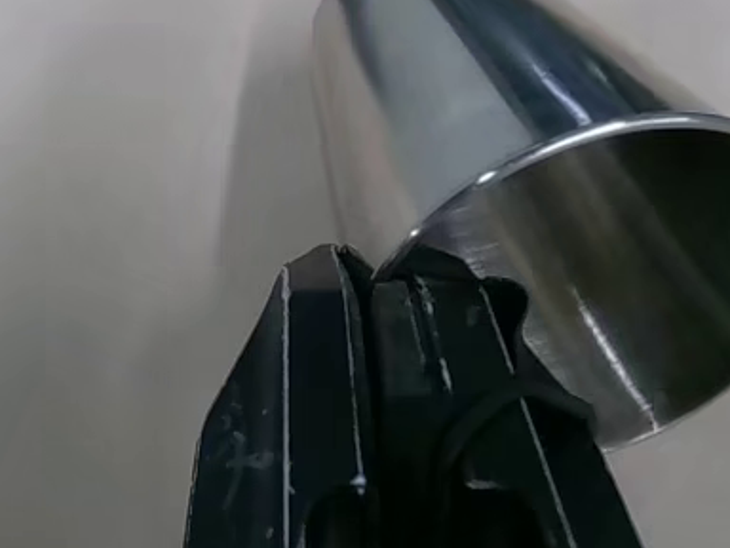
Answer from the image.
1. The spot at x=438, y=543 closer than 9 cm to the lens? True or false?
true
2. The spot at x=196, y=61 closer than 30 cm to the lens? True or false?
true
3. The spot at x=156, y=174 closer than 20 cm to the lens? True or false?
true
